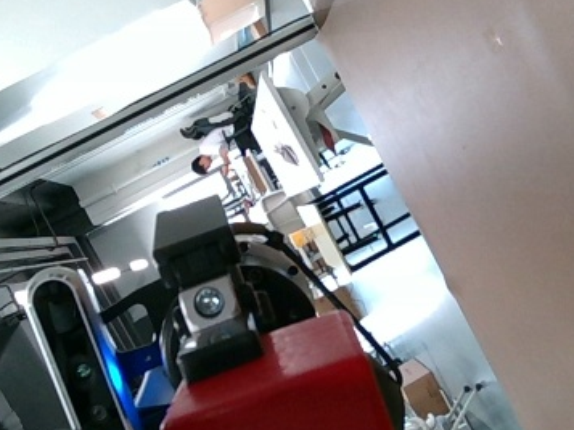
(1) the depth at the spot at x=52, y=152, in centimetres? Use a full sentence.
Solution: From where the picture was taken, the spot at x=52, y=152 is about 128 cm away.
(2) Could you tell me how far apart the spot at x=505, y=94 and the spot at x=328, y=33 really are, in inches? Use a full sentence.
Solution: The direct distance between the spot at x=505, y=94 and the spot at x=328, y=33 works out to 24 in.
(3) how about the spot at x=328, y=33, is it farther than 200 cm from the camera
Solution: No.
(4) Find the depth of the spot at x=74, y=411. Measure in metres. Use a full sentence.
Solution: In camera coordinates, the spot at x=74, y=411 has a depth of 0.31 m.
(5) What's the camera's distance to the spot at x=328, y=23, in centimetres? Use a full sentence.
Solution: Relative to the camera, the spot at x=328, y=23 sits at a depth of 123 cm.
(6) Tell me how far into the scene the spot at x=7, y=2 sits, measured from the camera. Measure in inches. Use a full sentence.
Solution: From the viewpoint of this photo, the spot at x=7, y=2 is 100 in away.
